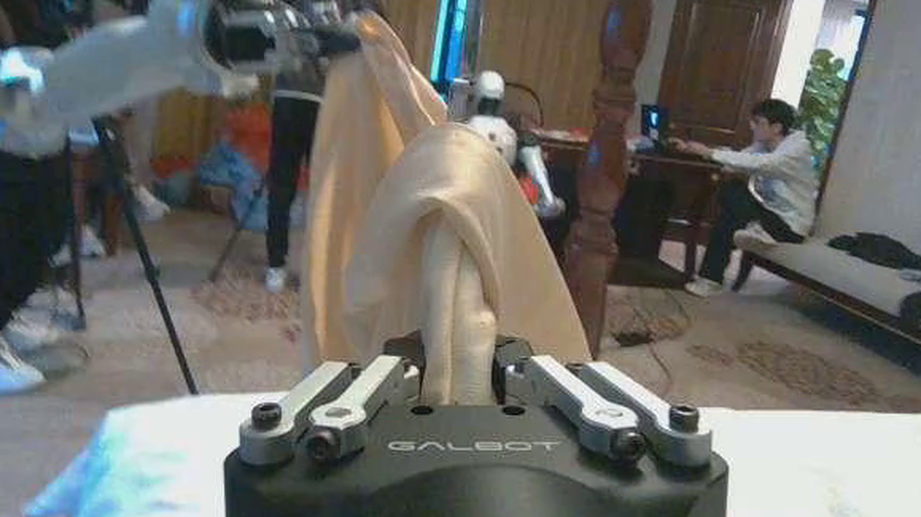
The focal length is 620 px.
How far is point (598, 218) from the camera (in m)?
1.04
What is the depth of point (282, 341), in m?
2.37
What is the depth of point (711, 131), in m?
4.92
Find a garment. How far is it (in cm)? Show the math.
Pixel: (784, 178)
Opposite edges: (756, 198), (807, 142)
Size in pixels = √((807 − 756)² + (198 − 142)²) = 76 px
Real size ≈ 41.8 cm
Distance = focal length × real size / size in pixels = 620 × 41.8 / 76 = 341.0 cm
